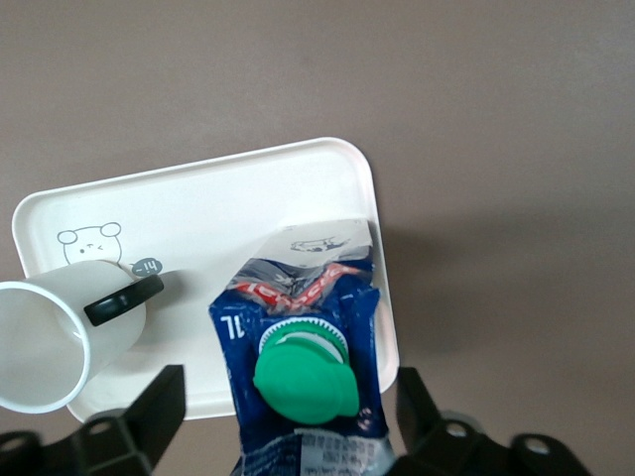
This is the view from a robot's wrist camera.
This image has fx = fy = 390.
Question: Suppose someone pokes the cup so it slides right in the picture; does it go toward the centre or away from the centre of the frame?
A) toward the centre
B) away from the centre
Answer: A

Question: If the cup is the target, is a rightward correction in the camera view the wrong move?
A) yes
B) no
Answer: A

